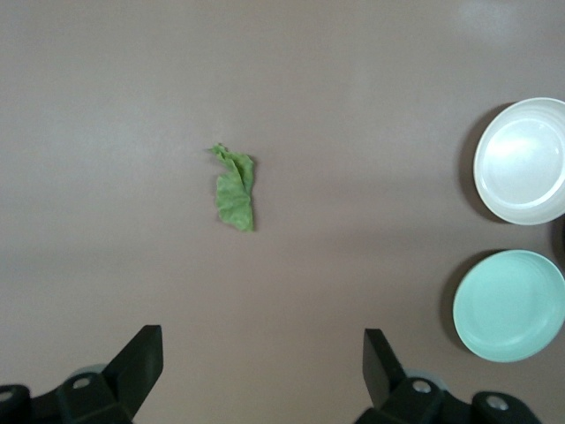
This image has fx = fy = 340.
Relative to the camera, the surface at [92, 272] sits at a depth of 54.5 centimeters.
From where the picture was taken, the surface at [403, 89] is about 53.1 centimeters away.
Measured from the camera, the lettuce at [235, 196] is 53.5 centimeters away.
The vector from the lettuce at [235, 196] to the surface at [216, 297] has a length of 17.0 centimeters.
Seen from the camera, the surface at [216, 297] lies at a depth of 56.3 centimeters.
